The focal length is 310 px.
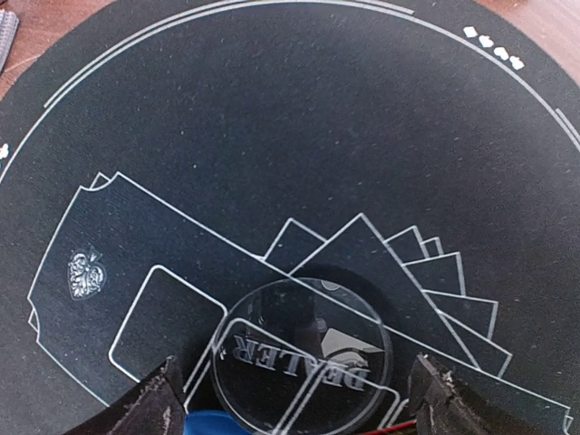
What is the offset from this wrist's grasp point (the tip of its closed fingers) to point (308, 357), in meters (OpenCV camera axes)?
(0.003, -0.005, 0.007)

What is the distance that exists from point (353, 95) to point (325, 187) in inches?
1.67

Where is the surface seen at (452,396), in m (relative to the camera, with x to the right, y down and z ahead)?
(0.041, 0.047, 0.063)

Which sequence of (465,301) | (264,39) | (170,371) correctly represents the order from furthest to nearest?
(264,39) > (465,301) > (170,371)

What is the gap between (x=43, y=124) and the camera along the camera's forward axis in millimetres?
115

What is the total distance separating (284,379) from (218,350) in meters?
0.025

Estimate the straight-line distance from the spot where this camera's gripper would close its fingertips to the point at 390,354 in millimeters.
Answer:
34

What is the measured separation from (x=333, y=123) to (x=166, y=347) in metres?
0.106

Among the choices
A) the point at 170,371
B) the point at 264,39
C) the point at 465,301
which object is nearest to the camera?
the point at 170,371

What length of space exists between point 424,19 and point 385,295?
14.2 cm

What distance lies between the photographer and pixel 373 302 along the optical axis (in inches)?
4.09

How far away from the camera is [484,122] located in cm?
12.0

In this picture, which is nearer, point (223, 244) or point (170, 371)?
point (170, 371)

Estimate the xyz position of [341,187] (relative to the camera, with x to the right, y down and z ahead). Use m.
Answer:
(0.017, -0.010, 0.112)

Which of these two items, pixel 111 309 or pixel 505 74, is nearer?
pixel 111 309

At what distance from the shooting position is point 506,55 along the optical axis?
130mm

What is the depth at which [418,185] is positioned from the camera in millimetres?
113

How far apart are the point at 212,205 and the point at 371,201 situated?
58mm

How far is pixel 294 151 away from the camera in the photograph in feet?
0.375

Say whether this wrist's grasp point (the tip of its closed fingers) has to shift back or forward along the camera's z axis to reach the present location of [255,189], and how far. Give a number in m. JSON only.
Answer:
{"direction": "forward", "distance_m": 0.019}

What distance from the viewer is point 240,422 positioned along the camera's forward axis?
93 millimetres

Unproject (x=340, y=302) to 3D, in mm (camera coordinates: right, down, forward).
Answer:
(16, 30, 104)

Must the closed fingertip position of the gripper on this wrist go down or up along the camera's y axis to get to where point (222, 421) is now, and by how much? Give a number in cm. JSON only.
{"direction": "down", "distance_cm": 2.1}

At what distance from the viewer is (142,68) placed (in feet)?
0.398

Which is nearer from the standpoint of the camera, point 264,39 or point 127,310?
point 127,310

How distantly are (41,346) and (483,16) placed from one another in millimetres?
294

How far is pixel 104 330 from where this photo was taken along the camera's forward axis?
98 millimetres
